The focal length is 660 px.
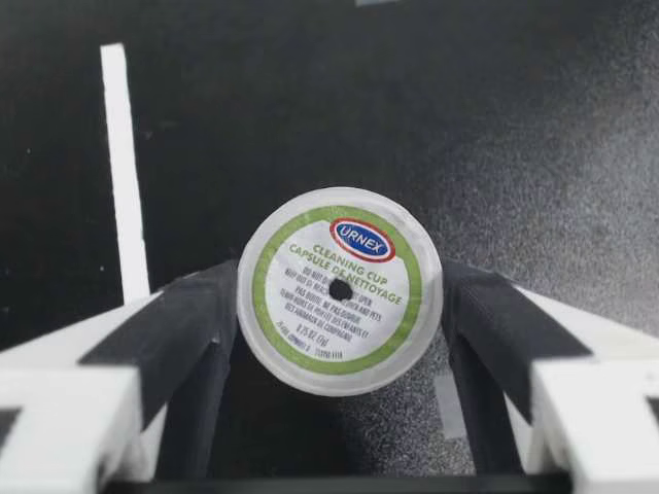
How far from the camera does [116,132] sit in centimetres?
24.5

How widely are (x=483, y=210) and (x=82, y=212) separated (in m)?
0.14

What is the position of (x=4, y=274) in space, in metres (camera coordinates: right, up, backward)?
(-0.122, -0.011, -0.232)

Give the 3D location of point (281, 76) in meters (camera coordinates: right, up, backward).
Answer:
(-0.026, 0.064, -0.250)

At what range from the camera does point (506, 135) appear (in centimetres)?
24.6

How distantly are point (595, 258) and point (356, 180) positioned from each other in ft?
0.30

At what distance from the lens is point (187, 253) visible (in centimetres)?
23.5

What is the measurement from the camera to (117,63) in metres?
0.25

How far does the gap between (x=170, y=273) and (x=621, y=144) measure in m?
0.17

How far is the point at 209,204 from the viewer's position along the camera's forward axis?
23.9cm

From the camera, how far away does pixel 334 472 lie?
219 millimetres

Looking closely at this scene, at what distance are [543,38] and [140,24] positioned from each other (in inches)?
6.14

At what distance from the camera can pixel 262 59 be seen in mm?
251

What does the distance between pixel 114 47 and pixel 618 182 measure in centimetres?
19.7

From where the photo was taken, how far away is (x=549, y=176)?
0.796 feet

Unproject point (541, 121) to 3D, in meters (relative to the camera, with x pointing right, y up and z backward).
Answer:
(0.072, 0.046, -0.247)

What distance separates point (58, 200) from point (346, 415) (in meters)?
0.13

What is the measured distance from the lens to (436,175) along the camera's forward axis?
0.24m
